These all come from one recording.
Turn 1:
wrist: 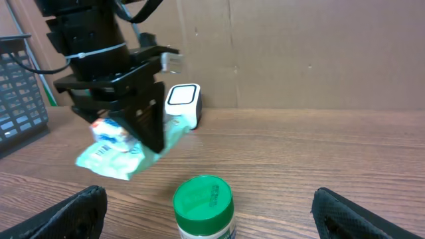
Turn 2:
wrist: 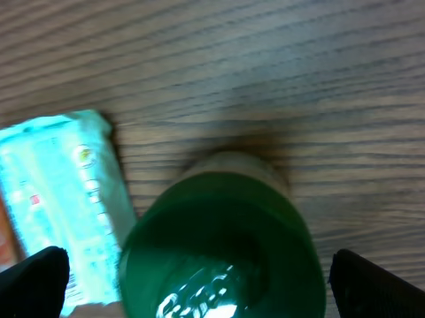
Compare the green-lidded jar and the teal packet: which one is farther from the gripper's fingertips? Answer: the teal packet
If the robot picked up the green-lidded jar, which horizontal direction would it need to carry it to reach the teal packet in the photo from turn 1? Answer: left
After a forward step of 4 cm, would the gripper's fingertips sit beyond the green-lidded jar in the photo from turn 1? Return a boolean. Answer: false
